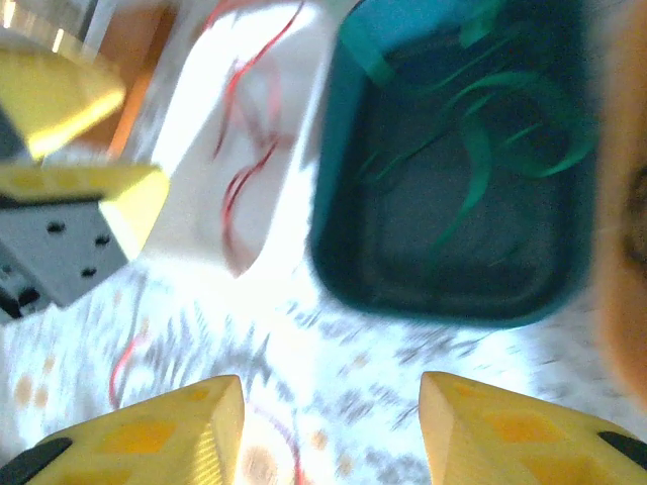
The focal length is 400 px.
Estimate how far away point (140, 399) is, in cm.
38.9
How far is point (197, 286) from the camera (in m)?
0.39
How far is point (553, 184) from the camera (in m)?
0.26
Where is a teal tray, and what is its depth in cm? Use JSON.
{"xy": [394, 250], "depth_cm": 30.0}
